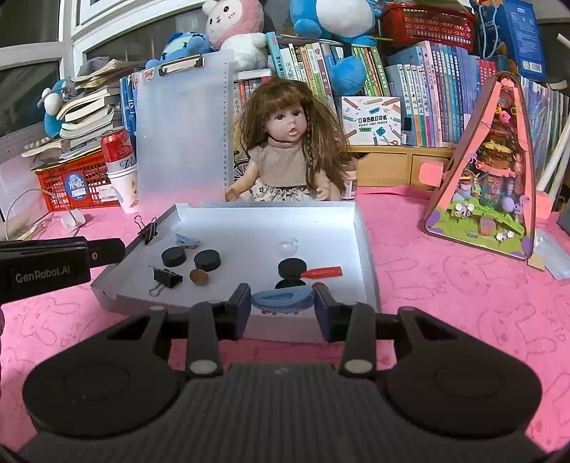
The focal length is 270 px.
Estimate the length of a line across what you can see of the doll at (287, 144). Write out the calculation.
Actual size ≈ 19.1 cm
Endpoints: (241, 137), (348, 155)
Size in pixels = √((348 − 241)² + (155 − 137)²) = 109 px
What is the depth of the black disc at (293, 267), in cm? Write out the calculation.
Actual size ≈ 3.4 cm
Endpoints: (277, 269), (306, 267)
Size in pixels = √((306 − 277)² + (269 − 267)²) = 29 px
Depth = focal length × actual size ÷ size in pixels = 270 × 3.4 ÷ 29 = 31.7 cm
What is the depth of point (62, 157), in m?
0.503
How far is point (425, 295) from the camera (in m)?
0.254
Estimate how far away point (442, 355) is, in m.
0.054
